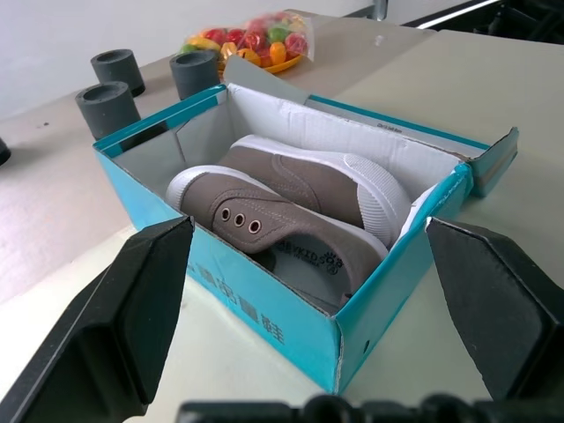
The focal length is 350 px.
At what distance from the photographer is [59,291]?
225 mm

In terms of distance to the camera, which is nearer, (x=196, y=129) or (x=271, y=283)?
(x=271, y=283)

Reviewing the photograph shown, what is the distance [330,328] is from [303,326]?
0.82 inches

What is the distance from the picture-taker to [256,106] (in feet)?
0.905

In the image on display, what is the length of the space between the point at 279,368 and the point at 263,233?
0.068 metres

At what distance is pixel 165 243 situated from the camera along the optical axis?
7.9 cm

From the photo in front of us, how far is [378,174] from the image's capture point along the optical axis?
0.202m

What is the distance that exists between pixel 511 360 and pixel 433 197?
0.103 meters

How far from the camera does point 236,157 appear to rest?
0.250 metres

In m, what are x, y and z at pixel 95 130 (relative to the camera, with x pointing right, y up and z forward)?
(-0.195, 0.086, 0.361)

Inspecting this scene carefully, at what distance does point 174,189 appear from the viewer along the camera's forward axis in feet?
0.720

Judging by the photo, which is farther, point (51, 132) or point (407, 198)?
point (51, 132)

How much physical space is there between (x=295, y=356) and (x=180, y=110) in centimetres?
19.2

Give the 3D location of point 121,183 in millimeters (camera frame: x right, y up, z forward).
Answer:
(-103, 19, 222)

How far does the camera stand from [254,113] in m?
0.280

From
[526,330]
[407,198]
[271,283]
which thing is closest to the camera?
[526,330]

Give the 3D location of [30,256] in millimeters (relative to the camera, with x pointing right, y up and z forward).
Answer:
(-184, -32, 250)

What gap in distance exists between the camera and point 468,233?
8.2 cm

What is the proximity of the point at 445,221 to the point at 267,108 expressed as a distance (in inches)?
8.06

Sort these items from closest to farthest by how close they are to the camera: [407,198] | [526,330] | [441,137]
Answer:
[526,330], [407,198], [441,137]

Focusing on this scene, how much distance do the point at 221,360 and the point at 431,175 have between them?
0.159 meters

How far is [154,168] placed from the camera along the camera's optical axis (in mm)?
257
